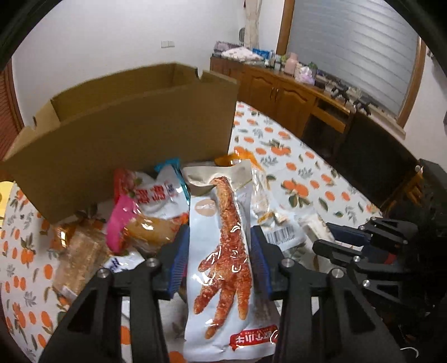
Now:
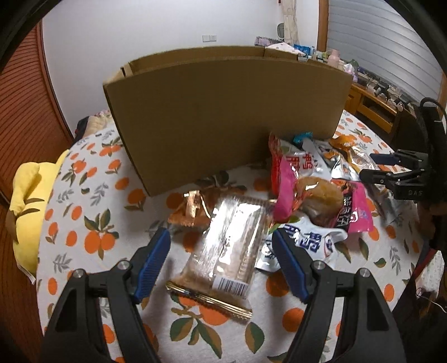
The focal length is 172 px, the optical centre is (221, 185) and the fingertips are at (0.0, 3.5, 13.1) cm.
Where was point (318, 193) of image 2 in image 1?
[137, 235]
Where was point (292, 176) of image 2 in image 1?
[121, 216]
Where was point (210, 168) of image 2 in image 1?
[88, 201]
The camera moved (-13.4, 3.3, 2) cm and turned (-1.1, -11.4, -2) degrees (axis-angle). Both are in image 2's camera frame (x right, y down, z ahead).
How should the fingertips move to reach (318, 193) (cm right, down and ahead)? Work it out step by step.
In image 1: (137, 235)
Lens distortion: too large to triangulate
Depth ~ 12.9 cm
Right of the camera ~ 8.2 cm
Down from the camera ~ 0.7 cm
From the fingertips = (right, down, depth) - fingertips = (8.2, 0.7, 12.9) - (0.0, 3.5, 13.1) = (8.2, -2.8, -0.2) cm
Between the fingers? no
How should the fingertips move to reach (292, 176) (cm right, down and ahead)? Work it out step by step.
In image 1: (121, 216)
Lens distortion: too large to triangulate
Depth ~ 14.6 cm
Right of the camera ~ 6.3 cm
Down from the camera ~ -0.8 cm
From the fingertips = (right, down, depth) - fingertips = (6.3, -0.8, 14.6) - (0.0, 3.5, 13.1) = (6.3, -4.3, 1.5) cm
Between the fingers? no
